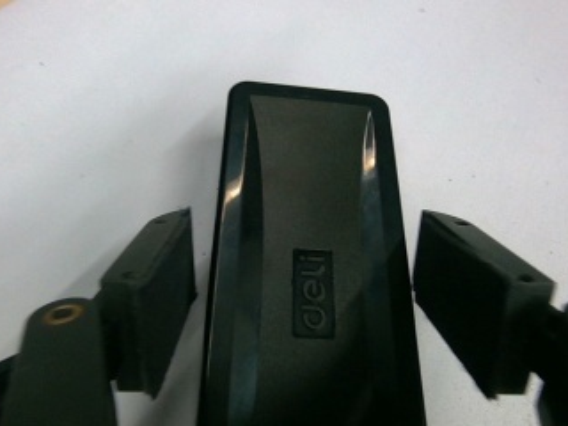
Between the spot at pixel (x=460, y=141) and the spot at pixel (x=306, y=206), which is further from where the shot was taken? Answer in a sentence.

In terms of distance to the camera, between the spot at pixel (x=306, y=206) and the spot at pixel (x=460, y=141) the larger belongs to the spot at pixel (x=460, y=141).

Between the spot at pixel (x=542, y=201) and the black rectangular eraser seen at (x=307, y=258), which is further from where the shot was taken? Answer in a sentence.

In terms of distance to the camera, between the black rectangular eraser seen at (x=307, y=258) and the spot at pixel (x=542, y=201) the larger belongs to the spot at pixel (x=542, y=201).

Between the spot at pixel (x=313, y=357) and the spot at pixel (x=428, y=167), which is further from where the shot was taken? Answer in a sentence.

In terms of distance to the camera, between the spot at pixel (x=428, y=167) and the spot at pixel (x=313, y=357) the larger belongs to the spot at pixel (x=428, y=167).

Find the real distance, not the image one, between the black rectangular eraser seen at (x=307, y=258) and the spot at pixel (x=295, y=119). Answer in a sentence.

Measured point to point, the black rectangular eraser seen at (x=307, y=258) and the spot at pixel (x=295, y=119) are 1.4 in apart.

